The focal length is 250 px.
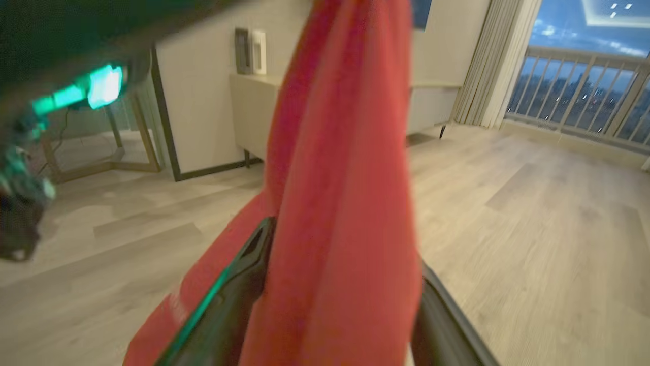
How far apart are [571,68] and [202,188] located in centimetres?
407.2

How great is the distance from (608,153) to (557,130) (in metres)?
0.569

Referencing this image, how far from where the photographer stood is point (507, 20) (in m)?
2.758

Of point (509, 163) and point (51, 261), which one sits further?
point (509, 163)

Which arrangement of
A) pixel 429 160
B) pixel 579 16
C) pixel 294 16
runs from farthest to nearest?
pixel 579 16
pixel 429 160
pixel 294 16

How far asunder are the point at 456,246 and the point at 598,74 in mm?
3376

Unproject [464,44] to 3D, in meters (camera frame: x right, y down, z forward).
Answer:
(1.558, -1.550, 2.777)

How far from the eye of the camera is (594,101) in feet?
9.158

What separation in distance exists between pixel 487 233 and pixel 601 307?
1.449 ft

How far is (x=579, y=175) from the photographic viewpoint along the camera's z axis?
2054 mm

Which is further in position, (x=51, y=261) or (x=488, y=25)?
(x=488, y=25)

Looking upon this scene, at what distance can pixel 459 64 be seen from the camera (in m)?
2.904

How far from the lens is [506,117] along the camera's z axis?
3.294 m

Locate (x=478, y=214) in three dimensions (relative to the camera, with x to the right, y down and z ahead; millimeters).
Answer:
(806, 163, 1317)

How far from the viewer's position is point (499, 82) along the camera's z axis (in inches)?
118.30

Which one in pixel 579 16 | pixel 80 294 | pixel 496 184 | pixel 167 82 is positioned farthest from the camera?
pixel 579 16

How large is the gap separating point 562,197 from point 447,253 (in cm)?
124.6

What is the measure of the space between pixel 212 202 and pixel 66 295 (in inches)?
23.26

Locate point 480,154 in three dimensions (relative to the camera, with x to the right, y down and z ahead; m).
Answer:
(1.380, -0.256, 2.231)

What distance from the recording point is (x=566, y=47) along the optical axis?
2.811m

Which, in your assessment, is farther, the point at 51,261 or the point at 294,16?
the point at 294,16

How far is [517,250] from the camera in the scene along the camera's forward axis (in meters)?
1.081

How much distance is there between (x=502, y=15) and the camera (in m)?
2.759
